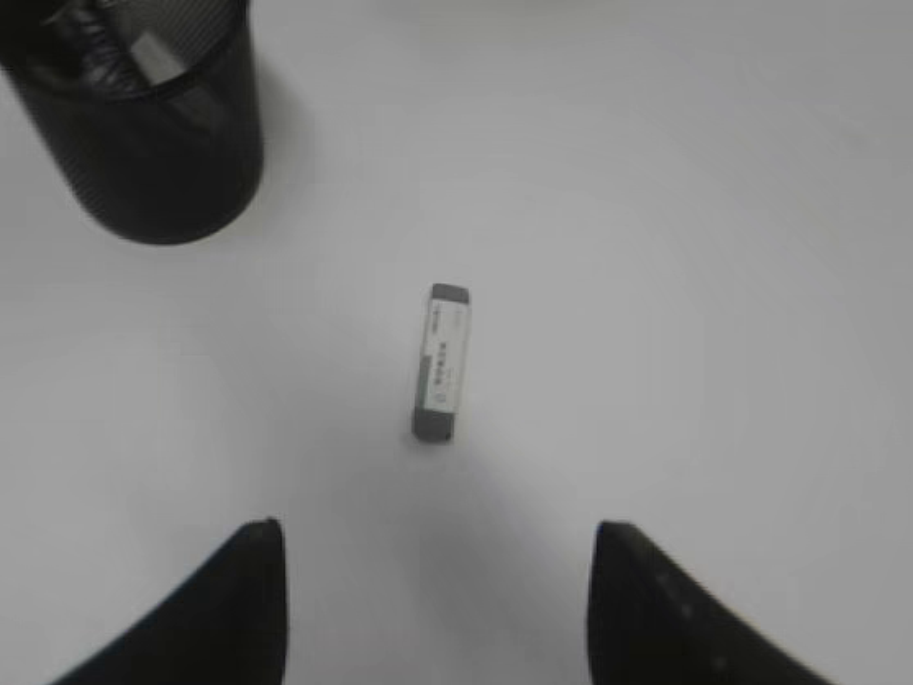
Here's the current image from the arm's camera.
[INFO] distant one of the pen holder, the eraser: The eraser
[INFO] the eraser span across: 0.6 inches
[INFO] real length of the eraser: 2.5 inches
